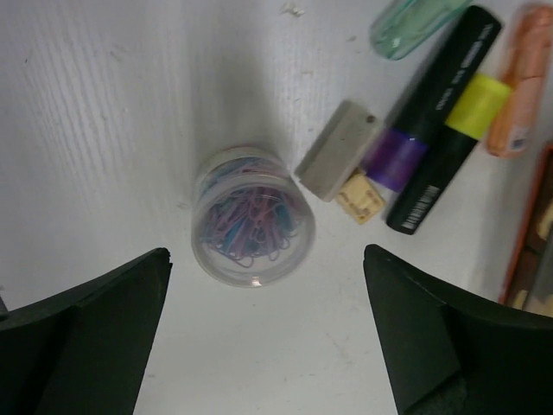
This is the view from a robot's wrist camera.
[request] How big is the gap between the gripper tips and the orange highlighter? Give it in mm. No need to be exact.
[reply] 182
